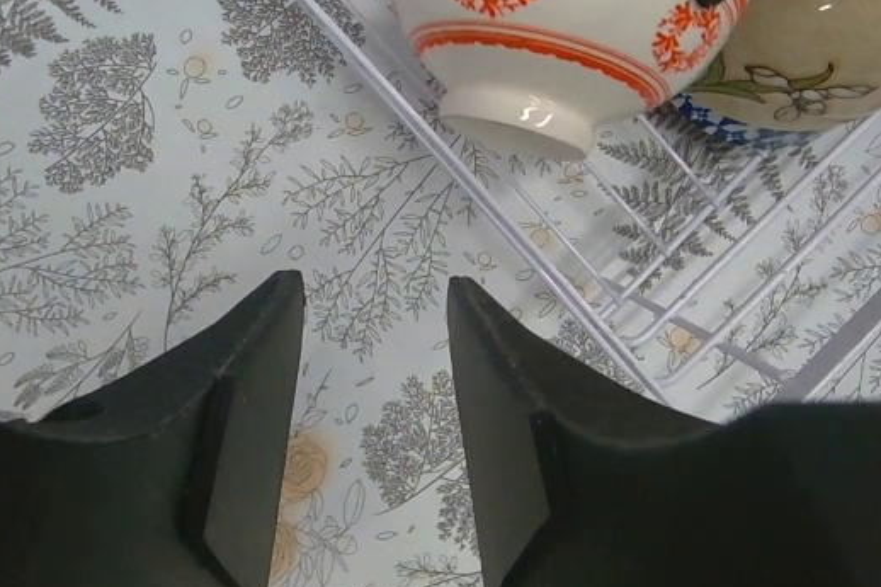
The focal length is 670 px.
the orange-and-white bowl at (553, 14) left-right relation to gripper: Right
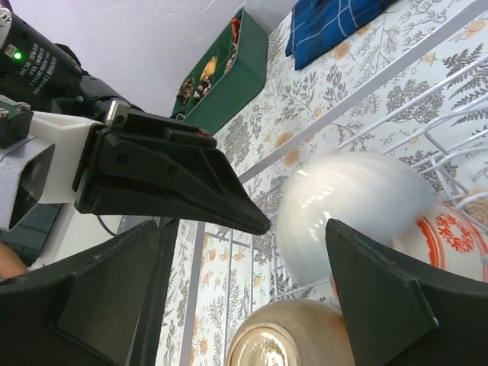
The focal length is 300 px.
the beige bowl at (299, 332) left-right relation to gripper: Right
